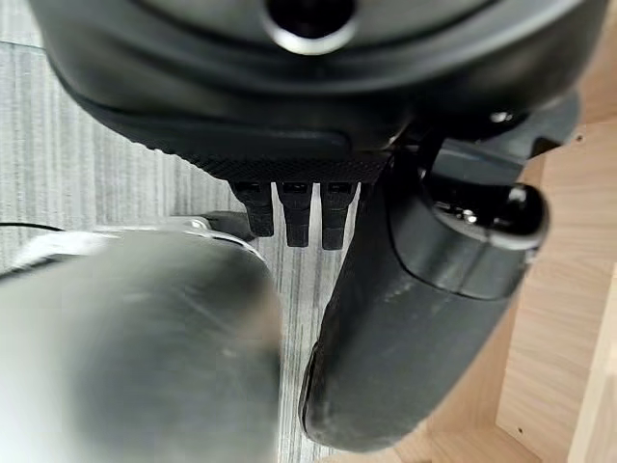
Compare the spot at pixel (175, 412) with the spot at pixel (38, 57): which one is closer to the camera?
the spot at pixel (175, 412)

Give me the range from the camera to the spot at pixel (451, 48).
44 mm

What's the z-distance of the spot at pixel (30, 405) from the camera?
71 mm

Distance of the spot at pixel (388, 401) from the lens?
83 mm

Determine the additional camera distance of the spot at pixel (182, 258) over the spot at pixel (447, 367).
34 mm

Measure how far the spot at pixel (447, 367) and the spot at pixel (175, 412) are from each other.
79 mm

